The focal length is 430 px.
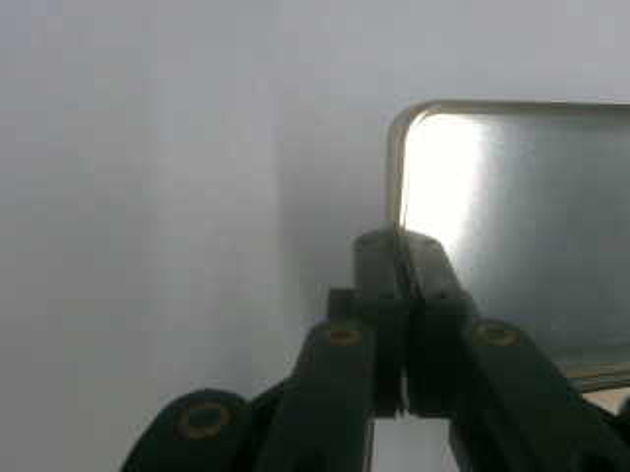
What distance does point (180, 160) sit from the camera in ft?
0.491

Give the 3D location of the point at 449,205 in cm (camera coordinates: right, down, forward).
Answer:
(3.0, -0.7, 9.2)

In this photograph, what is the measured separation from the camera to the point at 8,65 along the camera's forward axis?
0.470 feet

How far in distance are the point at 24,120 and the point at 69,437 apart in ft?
0.321

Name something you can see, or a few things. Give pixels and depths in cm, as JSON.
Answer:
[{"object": "grey case", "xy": [575, 225], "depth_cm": 10.3}]

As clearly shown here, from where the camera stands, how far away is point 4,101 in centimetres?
14.2

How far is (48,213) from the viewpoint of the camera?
140 millimetres

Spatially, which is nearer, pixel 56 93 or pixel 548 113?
pixel 548 113

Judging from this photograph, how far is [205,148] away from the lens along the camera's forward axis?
152 mm

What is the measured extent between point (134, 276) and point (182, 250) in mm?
16

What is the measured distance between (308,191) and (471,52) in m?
0.097

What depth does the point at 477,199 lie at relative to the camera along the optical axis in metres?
0.093

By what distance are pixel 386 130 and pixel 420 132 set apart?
0.082m

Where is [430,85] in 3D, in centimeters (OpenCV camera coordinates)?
(4.8, -6.2, 17.3)

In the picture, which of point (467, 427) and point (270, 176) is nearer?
point (467, 427)

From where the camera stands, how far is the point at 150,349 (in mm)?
139

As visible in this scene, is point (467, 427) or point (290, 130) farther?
point (290, 130)

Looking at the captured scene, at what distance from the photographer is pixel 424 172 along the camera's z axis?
0.293 feet
